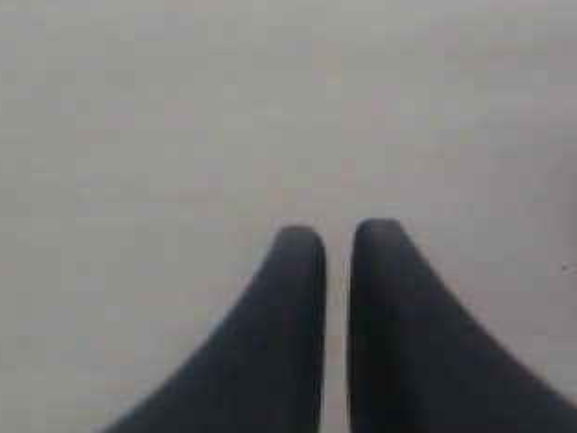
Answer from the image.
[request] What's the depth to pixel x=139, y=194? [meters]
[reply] 0.412 m
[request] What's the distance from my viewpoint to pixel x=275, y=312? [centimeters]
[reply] 9.3 cm
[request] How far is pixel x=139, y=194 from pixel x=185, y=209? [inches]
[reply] 0.9 in
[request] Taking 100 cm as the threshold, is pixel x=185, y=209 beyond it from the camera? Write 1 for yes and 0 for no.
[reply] 0
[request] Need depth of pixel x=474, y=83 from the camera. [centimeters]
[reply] 47.2 cm
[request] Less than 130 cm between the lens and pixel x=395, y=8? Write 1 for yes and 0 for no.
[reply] 1
